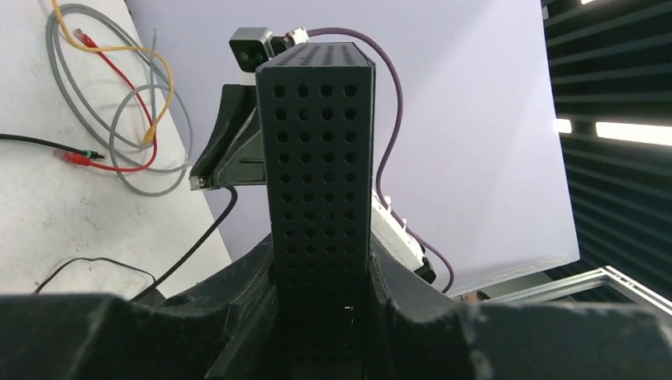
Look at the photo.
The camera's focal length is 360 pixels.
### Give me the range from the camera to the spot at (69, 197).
Estimated at 49.5 cm.

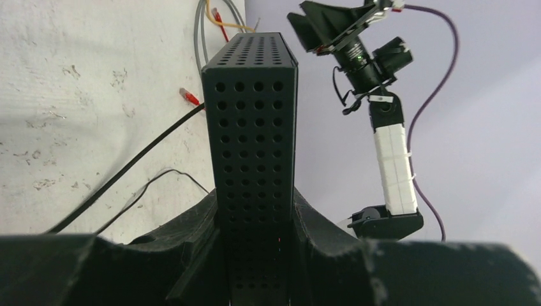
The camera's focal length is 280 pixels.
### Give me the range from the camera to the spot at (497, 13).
Estimated at 72.3 cm.

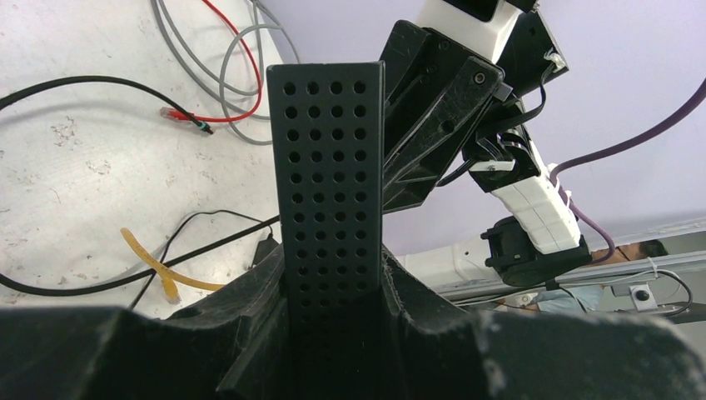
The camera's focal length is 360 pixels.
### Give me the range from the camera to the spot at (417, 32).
Estimated at 21.3 cm.

